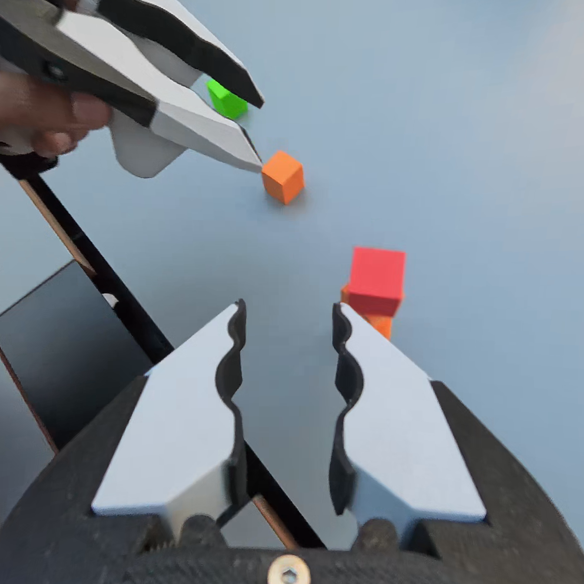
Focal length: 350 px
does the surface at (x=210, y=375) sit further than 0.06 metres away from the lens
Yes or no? Yes.
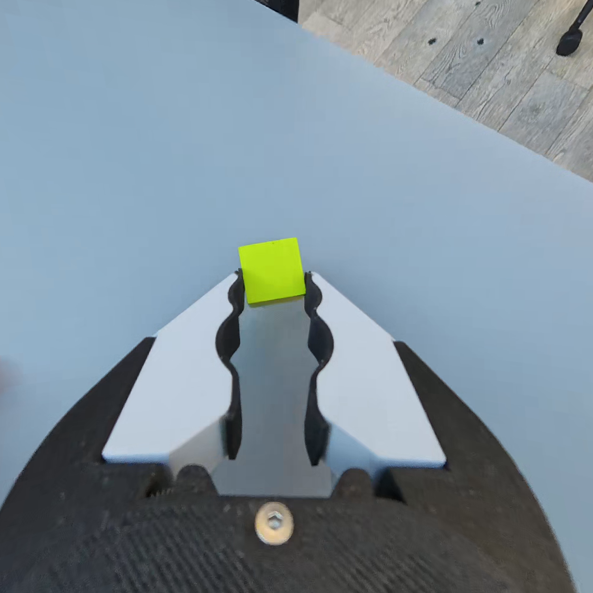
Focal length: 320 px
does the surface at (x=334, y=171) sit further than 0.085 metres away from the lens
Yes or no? Yes.
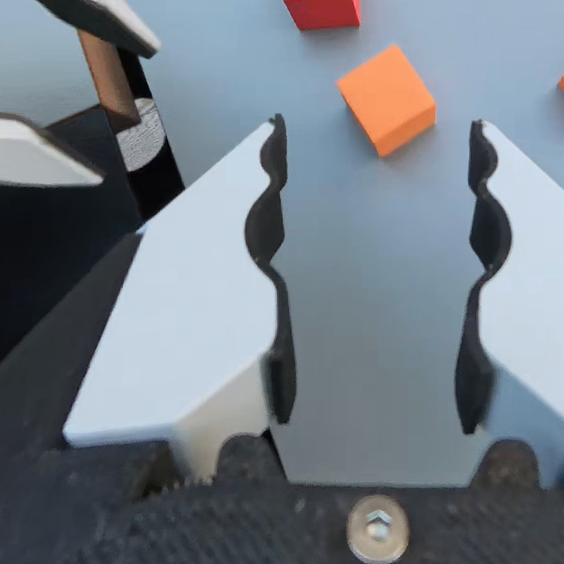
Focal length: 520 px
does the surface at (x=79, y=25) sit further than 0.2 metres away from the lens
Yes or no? No.
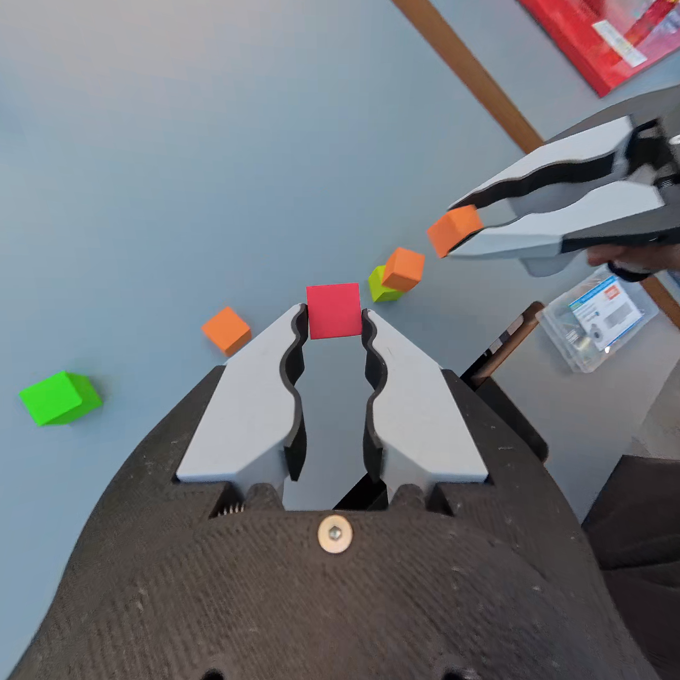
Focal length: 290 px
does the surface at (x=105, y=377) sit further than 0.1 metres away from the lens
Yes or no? Yes.
